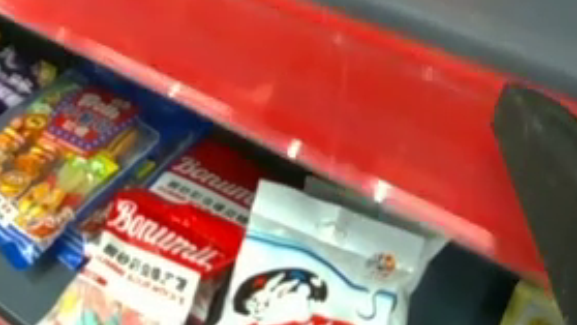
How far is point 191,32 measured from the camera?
0.650ft

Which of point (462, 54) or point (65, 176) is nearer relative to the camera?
point (462, 54)

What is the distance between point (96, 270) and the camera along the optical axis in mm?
569

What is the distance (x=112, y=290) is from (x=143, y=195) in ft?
0.321

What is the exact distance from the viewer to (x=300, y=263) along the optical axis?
1.851ft

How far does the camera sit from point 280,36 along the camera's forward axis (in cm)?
18.7

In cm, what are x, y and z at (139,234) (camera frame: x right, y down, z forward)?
(-12.5, 6.2, 58.3)

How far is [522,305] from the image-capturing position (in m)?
0.615

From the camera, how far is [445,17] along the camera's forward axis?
0.587 ft

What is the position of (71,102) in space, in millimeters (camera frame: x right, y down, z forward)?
(-226, -63, 705)

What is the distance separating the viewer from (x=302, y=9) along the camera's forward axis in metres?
0.183

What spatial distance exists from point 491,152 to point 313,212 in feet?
1.395

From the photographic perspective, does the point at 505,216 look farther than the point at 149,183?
No

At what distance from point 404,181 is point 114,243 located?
1.450ft

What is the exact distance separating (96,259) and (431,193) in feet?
1.459

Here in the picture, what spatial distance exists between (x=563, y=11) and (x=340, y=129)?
63mm

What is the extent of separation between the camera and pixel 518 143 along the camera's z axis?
132mm

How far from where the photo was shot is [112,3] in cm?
20.8

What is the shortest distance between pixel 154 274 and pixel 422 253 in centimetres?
21.7

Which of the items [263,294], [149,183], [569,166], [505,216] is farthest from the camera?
[149,183]

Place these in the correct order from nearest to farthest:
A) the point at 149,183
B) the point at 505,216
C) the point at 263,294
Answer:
the point at 505,216 → the point at 263,294 → the point at 149,183

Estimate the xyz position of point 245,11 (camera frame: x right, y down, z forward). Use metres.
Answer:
(-0.011, -0.041, 0.189)

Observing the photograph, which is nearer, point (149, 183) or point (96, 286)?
point (96, 286)
